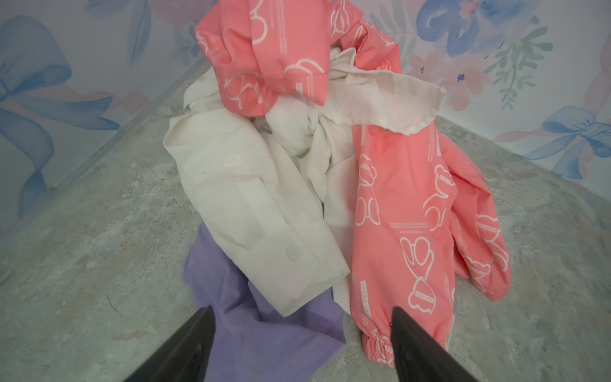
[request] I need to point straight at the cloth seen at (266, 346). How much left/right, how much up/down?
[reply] Left: 2.7cm and down: 9.0cm.
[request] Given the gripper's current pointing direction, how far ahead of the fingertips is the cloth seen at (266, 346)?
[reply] Approx. 4.1cm.
